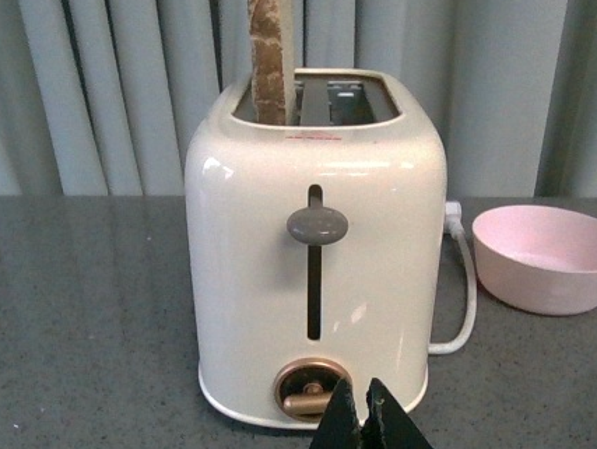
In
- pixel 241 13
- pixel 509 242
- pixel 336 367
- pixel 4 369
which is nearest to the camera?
pixel 336 367

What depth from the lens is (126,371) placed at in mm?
350

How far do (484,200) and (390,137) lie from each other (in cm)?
40.2

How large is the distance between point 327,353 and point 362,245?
5.8cm

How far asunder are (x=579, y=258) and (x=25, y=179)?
580 millimetres

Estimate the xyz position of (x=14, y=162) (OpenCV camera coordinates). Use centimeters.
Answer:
(-31.9, -6.9, 63.1)

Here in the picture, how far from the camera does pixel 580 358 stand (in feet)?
1.189

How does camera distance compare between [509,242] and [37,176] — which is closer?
[509,242]

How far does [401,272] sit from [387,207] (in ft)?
0.110

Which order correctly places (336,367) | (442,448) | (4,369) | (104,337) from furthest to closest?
(104,337) > (4,369) > (442,448) > (336,367)

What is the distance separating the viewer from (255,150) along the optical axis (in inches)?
9.57

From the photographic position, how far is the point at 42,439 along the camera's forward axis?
29.7 centimetres

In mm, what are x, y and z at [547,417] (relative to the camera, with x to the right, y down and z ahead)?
(144, 111, 313)

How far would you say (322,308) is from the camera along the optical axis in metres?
0.255

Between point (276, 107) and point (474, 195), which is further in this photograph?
point (474, 195)

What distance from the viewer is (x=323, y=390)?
268 millimetres

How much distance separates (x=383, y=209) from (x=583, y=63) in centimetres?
46.0

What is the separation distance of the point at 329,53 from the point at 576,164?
30.5 cm

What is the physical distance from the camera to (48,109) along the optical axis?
1.910 ft

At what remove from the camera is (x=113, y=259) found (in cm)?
49.1

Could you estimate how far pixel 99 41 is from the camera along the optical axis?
0.546 m

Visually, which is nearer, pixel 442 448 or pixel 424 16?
pixel 442 448

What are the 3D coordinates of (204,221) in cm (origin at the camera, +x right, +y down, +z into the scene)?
(-4.2, -0.1, 25.3)
